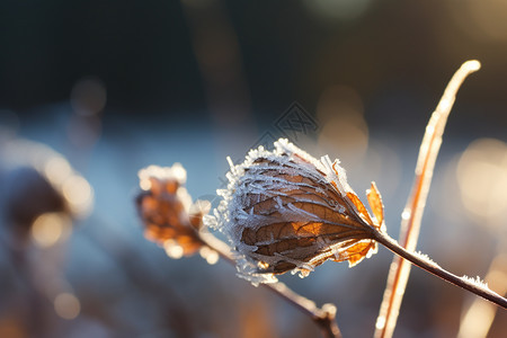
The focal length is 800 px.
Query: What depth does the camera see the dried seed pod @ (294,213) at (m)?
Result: approximately 0.146m
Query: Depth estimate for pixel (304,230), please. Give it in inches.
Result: approximately 5.7in
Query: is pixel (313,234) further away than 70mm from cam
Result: yes
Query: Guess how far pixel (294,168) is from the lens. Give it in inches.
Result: approximately 5.8in
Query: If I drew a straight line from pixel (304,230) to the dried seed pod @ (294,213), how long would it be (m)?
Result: approximately 0.004m
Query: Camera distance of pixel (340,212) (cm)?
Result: approximately 14.7cm
